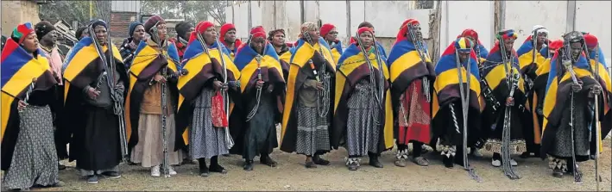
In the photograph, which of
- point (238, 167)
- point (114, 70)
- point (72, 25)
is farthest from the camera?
point (72, 25)

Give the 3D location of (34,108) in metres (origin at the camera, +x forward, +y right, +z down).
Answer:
(5.22, -2.49, 0.11)

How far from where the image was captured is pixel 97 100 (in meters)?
5.49

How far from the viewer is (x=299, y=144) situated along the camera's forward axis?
6.51 m

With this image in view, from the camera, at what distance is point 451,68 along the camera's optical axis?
6.39m

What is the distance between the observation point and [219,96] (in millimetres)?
6090

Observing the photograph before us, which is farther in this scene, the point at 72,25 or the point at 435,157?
the point at 72,25

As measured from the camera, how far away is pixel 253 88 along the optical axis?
6285mm

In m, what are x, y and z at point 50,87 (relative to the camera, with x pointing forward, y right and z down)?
(5.24, -2.35, -0.08)

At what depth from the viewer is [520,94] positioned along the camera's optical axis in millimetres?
6641

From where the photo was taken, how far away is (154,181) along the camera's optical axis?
5871 mm

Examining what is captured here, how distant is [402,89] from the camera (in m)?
6.34

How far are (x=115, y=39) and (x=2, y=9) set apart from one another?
7.18m

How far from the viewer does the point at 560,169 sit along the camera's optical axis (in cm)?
627

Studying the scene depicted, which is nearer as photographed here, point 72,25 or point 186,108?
point 186,108

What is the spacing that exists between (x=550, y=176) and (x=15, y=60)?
18.2 feet

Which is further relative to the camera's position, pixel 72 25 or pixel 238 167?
pixel 72 25

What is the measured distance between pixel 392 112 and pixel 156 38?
2.76 m

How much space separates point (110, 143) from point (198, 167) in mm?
1186

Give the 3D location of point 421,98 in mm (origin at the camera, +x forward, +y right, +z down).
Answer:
(6559, 1332, 30)

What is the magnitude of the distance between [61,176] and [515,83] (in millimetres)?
5063

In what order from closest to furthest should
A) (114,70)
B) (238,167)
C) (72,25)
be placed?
(114,70)
(238,167)
(72,25)

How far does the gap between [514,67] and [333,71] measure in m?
2.09
